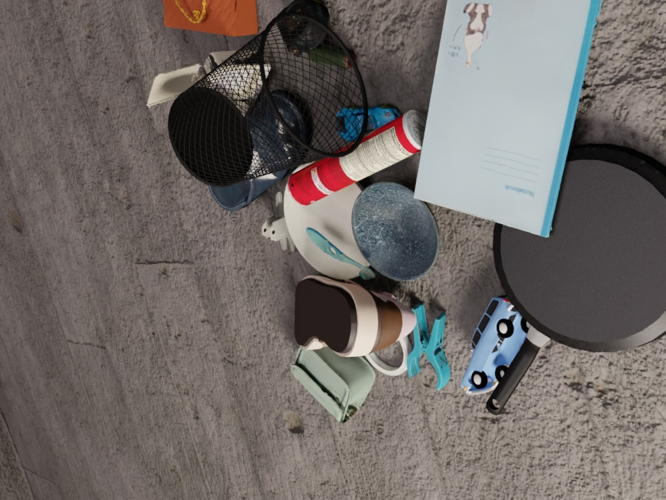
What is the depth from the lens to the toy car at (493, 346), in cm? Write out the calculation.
Opposite edges: (514, 306), (469, 394)
Real size parallel to the image plane ≈ 12.5 cm
Size in pixels = √((514 − 469)² + (394 − 306)²) = 99 px
Focal length ≈ 730 px
Depth = focal length × real size ÷ size in pixels = 730 × 12.5 ÷ 99 = 92.2 cm
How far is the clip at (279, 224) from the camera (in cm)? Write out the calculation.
Opposite edges: (278, 191), (292, 251)
Real size parallel to the image plane ≈ 9.6 cm
Size in pixels = √((292 − 278)² + (251 − 191)²) = 62 px
Depth = focal length × real size ÷ size in pixels = 730 × 9.6 ÷ 62 = 113.0 cm
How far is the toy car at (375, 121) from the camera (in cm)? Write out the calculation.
Opposite edges: (338, 134), (392, 105)
Real size parallel to the image plane ≈ 8.1 cm
Size in pixels = √((392 − 338)² + (134 − 105)²) = 61 px
Depth = focal length × real size ÷ size in pixels = 730 × 8.1 ÷ 61 = 96.9 cm
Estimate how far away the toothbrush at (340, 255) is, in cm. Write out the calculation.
Opposite edges: (305, 229), (374, 278)
Real size parallel to the image plane ≈ 12.1 cm
Size in pixels = √((374 − 305)² + (278 − 229)²) = 85 px
Depth = focal length × real size ÷ size in pixels = 730 × 12.1 ÷ 85 = 103.9 cm
